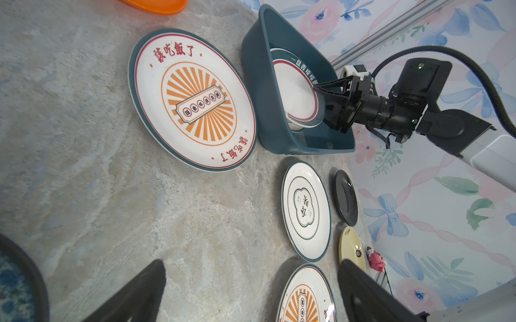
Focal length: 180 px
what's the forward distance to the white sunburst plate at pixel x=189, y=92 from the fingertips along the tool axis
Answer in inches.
7.6 inches
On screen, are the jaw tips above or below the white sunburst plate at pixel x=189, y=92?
below
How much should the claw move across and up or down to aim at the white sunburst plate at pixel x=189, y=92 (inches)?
3.4 inches to the left and 2.3 inches up
